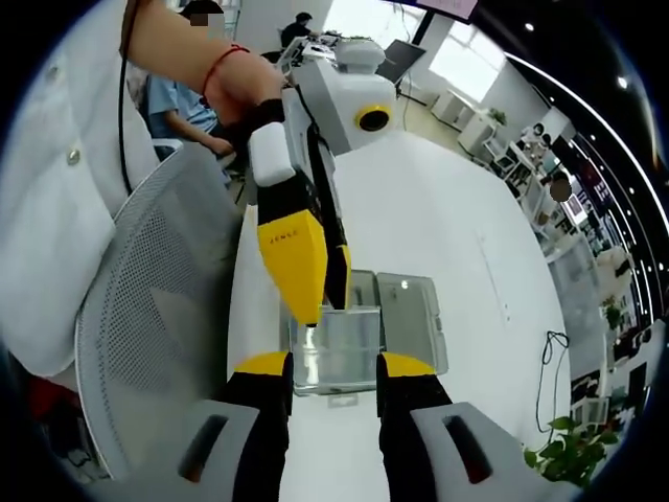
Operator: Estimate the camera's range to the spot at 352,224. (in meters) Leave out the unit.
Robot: 0.398
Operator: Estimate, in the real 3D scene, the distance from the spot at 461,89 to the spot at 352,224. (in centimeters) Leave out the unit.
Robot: 542.4
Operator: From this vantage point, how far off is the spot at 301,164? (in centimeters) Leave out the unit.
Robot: 9.8
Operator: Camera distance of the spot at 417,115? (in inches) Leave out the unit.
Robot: 127.2
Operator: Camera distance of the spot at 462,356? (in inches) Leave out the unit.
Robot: 12.8
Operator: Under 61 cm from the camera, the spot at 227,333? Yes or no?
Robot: Yes.
